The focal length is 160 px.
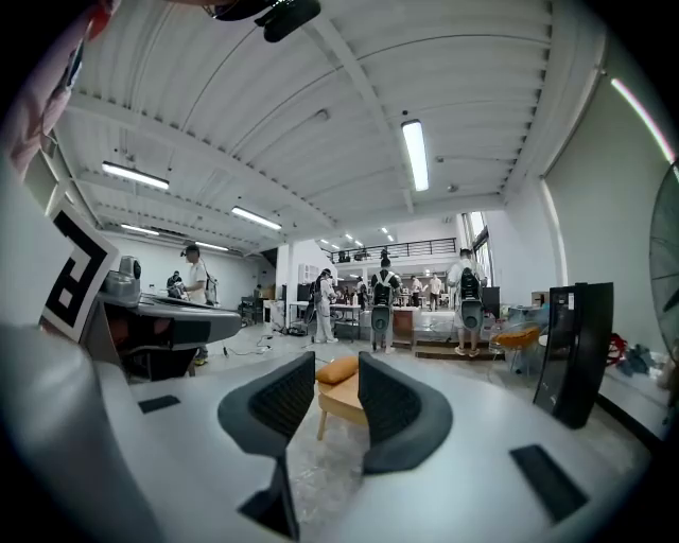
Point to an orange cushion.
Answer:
(336,371)

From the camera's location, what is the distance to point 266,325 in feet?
12.79

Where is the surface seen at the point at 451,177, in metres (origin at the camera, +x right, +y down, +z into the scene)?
(1.670, -1.452, 1.967)

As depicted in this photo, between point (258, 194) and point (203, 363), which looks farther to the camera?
point (258, 194)

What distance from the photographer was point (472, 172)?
68.99 inches

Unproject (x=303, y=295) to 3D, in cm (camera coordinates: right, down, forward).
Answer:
(-101.9, 61.5, 414.8)

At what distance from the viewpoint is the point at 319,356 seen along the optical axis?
2273 mm

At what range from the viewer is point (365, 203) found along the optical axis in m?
2.92

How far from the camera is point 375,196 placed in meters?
2.70

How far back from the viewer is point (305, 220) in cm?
359.7

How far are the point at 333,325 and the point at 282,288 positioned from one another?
204.0 centimetres

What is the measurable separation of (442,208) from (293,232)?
368.5 centimetres

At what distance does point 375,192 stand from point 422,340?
2658 mm

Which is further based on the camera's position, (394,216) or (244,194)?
(394,216)

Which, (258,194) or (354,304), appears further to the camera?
(354,304)

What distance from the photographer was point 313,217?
3.20 meters

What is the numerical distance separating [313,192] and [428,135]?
6.299ft

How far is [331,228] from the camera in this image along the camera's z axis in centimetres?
368.9
